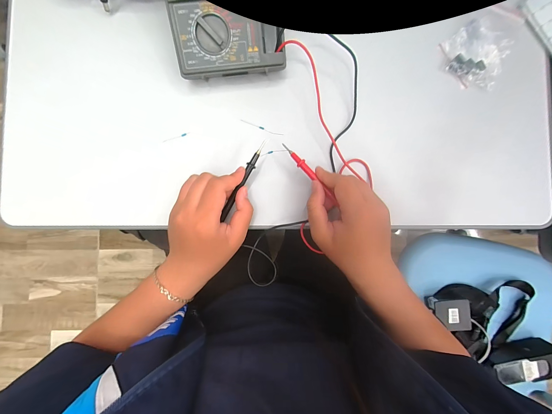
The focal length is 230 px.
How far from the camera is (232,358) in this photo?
0.22 meters

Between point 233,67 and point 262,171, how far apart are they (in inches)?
4.84

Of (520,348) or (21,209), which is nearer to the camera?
(21,209)

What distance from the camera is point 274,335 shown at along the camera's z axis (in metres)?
0.26

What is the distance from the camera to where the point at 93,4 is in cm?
29.8

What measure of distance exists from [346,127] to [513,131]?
246mm

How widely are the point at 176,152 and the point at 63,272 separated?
94.1 cm

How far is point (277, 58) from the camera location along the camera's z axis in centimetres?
26.4

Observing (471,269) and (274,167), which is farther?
(471,269)

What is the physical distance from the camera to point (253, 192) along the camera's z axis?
0.29 meters

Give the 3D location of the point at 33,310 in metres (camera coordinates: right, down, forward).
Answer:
(-0.914, 0.388, 0.878)

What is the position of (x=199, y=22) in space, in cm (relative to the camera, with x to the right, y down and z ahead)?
(-8.1, -19.6, 24.7)

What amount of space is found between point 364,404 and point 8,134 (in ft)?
1.57

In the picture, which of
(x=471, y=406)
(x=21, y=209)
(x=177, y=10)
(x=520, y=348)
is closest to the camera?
(x=471, y=406)

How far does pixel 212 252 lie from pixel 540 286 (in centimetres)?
72.3

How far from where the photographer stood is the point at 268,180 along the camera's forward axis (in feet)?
0.97

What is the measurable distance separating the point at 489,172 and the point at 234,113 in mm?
404

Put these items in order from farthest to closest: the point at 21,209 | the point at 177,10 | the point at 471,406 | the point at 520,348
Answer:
the point at 520,348
the point at 21,209
the point at 177,10
the point at 471,406

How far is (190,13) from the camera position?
24.4cm

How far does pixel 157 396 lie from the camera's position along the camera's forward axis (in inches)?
6.36

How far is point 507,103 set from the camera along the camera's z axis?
33.6cm

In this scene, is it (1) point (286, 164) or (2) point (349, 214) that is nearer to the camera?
(2) point (349, 214)

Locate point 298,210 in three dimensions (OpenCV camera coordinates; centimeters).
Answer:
(2.8, 0.5, 29.1)
